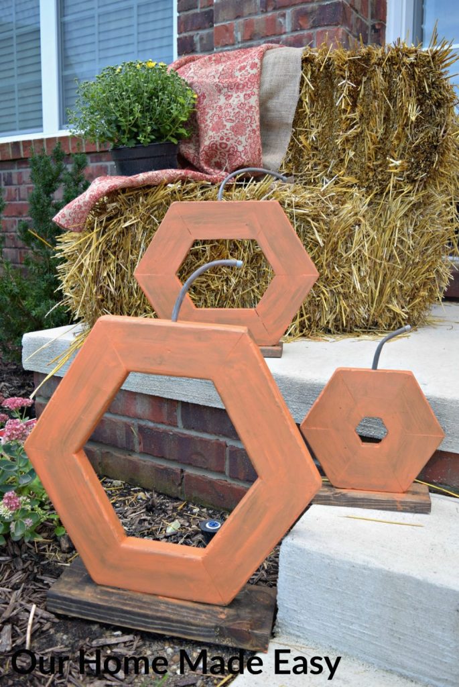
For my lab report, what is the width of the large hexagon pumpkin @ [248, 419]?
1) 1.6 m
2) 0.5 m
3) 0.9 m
2
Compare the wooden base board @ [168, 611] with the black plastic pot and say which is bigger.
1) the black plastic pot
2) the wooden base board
2
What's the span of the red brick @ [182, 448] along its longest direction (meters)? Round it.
0.2 m
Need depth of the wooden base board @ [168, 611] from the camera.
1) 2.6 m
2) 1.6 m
2
